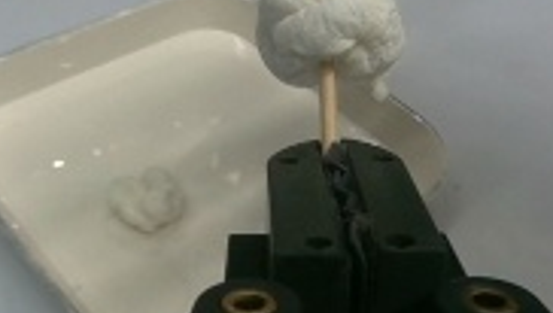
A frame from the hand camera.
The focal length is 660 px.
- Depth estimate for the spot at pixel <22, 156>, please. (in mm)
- 243 millimeters
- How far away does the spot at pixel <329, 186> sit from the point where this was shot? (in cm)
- 9.9 centimeters
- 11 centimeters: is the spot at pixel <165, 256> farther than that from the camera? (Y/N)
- Y
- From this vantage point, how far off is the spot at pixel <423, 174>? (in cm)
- 25.4 centimeters
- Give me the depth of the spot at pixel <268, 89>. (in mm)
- 287 millimeters
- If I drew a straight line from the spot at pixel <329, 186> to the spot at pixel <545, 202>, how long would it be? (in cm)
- 19.4 centimeters
